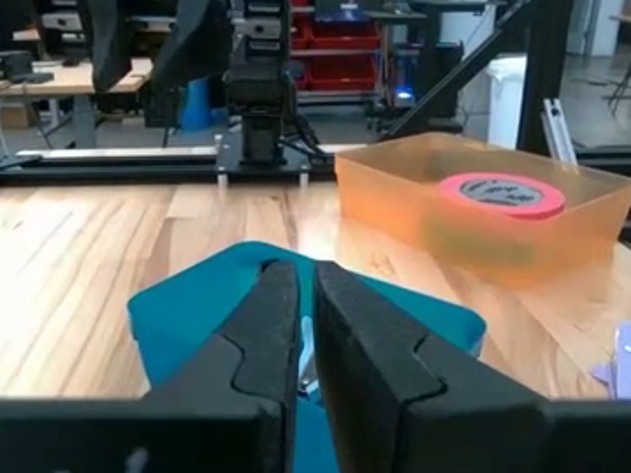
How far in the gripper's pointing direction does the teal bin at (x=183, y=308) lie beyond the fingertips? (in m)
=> The teal bin at (x=183, y=308) is 0.230 meters ahead.
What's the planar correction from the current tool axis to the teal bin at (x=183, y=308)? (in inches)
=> Shift 2.3 inches left and 5.7 inches down.
